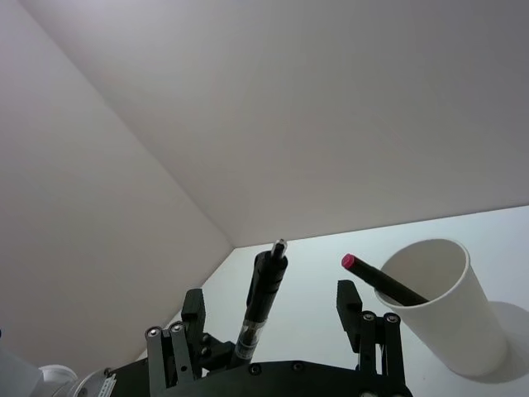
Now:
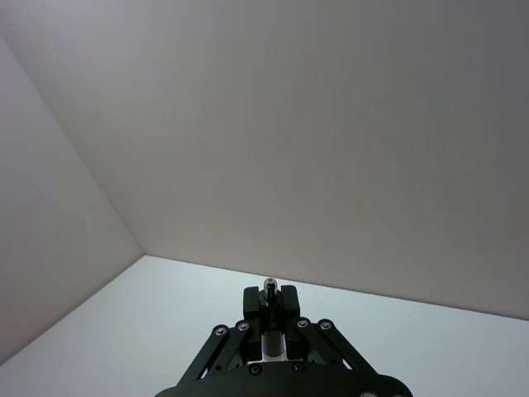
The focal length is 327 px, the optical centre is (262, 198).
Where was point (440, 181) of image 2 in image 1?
[520, 64]
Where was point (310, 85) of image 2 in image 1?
[367, 14]
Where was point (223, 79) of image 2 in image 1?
[281, 38]
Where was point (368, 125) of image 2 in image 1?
[431, 33]
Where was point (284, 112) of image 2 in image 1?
[345, 49]
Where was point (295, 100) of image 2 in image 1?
[354, 34]
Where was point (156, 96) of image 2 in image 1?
[220, 76]
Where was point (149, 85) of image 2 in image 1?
[212, 68]
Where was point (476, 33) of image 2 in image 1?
out of view
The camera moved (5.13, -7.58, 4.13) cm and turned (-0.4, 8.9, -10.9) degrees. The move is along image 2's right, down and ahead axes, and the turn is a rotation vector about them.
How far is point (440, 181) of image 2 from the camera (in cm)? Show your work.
Match in image 1: (520, 64)
Lens distortion: small
With the camera's turn undone = (520, 64) rotated by (0.4, -8.9, 10.9) degrees = (465, 117)
Shift in y = 117 − 181 = -64 px
Pixels from centre = 117 − 198 = -81 px
Depth = (focal length × move down − pixels from centre × move ahead) ÷ shift = (327 × (-7.58) − (-81) × 4.13) ÷ (-64) = (-2478.66 − (-334.53)) ÷ (-64) = -2144.13 ÷ (-64) = 33.5 cm
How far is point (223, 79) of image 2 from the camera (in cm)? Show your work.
Match in image 1: (281, 38)
Lens distortion: small
With the camera's turn undone = (281, 38) rotated by (0.4, -8.9, 10.9) degrees = (261, 38)
Shift in y = 38 − 79 = -41 px
Pixels from centre = 38 − 198 = -160 px
Depth = (focal length × move down − pixels from centre × move ahead) ÷ shift = (327 × (-7.58) − (-160) × 4.13) ÷ (-41) = (-2478.66 − (-660.8)) ÷ (-41) = -1817.86 ÷ (-41) = 44.3 cm
